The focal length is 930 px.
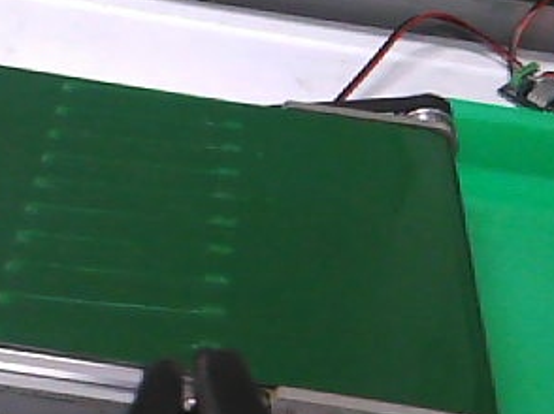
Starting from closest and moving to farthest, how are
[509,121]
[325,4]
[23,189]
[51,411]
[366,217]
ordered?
[51,411] < [23,189] < [366,217] < [509,121] < [325,4]

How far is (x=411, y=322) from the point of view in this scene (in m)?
0.341

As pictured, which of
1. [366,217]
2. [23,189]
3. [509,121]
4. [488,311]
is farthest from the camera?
[509,121]

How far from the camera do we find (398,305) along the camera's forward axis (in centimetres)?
34.6

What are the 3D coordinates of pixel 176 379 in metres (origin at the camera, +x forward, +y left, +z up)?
(0.106, 0.012, -0.020)

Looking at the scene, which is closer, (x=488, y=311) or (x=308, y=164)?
(x=308, y=164)

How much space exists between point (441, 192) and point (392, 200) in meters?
0.023

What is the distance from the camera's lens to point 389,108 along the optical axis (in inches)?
17.03

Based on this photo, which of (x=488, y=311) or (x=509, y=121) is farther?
(x=509, y=121)

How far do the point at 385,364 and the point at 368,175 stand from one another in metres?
0.095

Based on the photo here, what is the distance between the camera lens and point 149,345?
313mm

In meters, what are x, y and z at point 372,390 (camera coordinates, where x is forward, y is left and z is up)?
(0.317, -0.031, -0.061)

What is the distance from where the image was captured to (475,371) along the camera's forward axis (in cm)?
33.1

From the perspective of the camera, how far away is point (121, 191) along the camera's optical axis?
0.360 m

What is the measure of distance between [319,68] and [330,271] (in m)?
0.228

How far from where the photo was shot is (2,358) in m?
0.302

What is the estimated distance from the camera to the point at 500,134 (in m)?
0.499

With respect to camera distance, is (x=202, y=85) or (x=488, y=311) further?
(x=202, y=85)

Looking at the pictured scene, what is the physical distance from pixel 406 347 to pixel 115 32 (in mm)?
295

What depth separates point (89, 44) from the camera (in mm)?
530

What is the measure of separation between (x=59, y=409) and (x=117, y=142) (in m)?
0.114

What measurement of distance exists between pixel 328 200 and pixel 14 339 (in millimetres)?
140

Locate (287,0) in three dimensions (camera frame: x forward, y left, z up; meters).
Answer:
(0.585, -0.006, 0.130)
